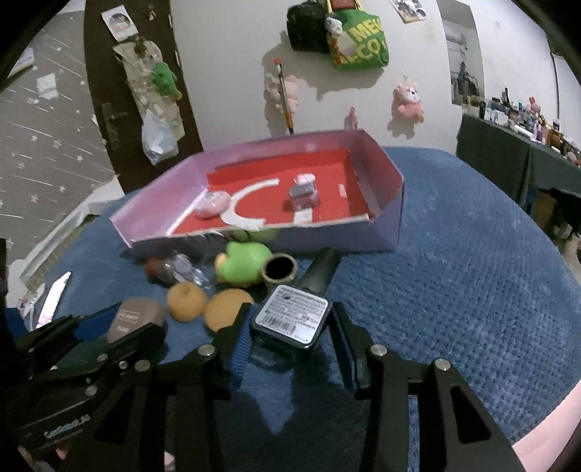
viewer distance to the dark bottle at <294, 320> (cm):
10.0
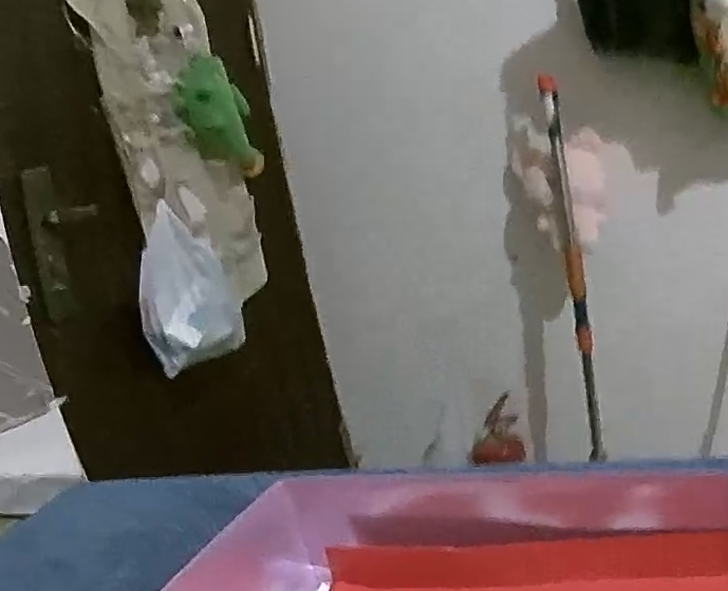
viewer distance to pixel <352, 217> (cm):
158.1
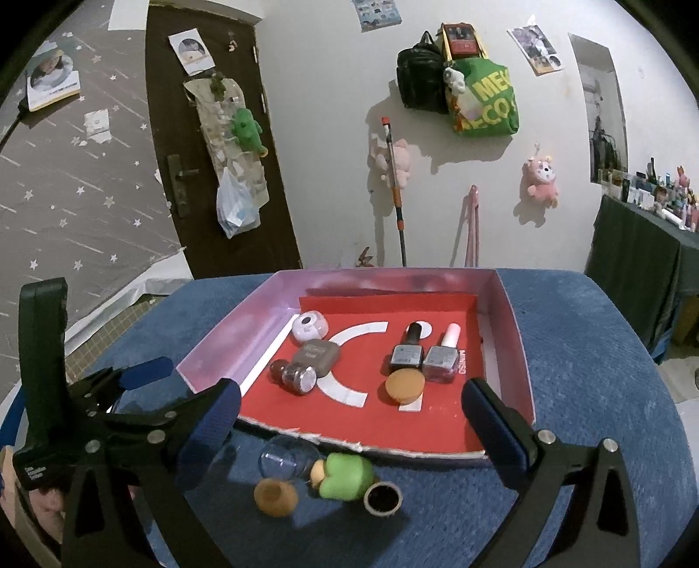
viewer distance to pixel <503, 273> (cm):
42.1
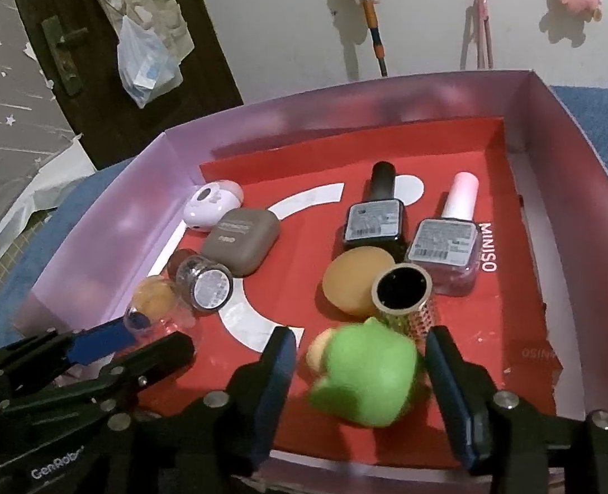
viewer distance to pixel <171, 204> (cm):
31.5
